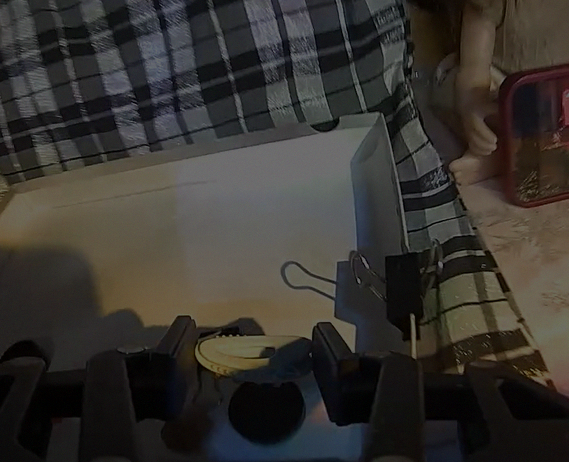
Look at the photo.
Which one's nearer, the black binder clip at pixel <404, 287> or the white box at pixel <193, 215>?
black binder clip
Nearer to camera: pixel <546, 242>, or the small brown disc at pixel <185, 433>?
small brown disc at pixel <185, 433>
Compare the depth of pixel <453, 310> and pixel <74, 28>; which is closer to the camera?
pixel <453, 310>
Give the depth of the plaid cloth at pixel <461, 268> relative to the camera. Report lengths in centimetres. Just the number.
22.6
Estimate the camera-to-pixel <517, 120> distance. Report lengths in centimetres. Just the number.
22.9
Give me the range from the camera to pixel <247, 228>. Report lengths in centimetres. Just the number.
29.6
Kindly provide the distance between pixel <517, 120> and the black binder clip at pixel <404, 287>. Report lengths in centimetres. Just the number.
11.3
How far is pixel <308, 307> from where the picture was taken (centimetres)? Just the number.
24.2
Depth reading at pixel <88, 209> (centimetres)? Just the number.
34.8
